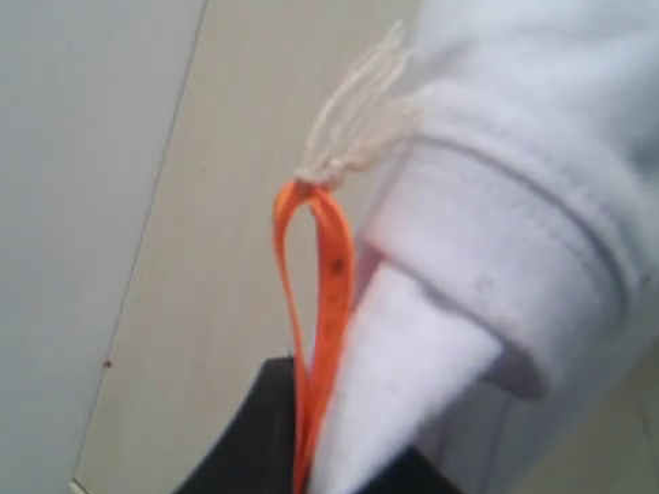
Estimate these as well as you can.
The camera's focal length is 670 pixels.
**Could you estimate how far the surface at <250, 205> is from the camera? (in centimeters)**
about 49.1 centimeters

**Report the depth value at the surface at <288, 156>. (in centimeters)**
about 46.9 centimeters

**Please tell me the depth of the surface at <118, 0> as seen from the camera. (in centimeters)**
about 44.5 centimeters

**Please tell me the depth of the surface at <122, 70> as seen from the camera. (in centimeters)**
about 47.2 centimeters

**From the camera, how far is the surface at <128, 348>? (in centimeters)**
about 57.1 centimeters

**What's the range from the camera to the surface at <97, 274>? (in centimeters)**
about 53.7 centimeters

**what's the real distance the surface at <118, 0> to the surface at <311, 152>
(in centimeters)**
about 16.5 centimeters

**Let me know the depth of the surface at <311, 152>. (in centimeters)**
about 45.3 centimeters

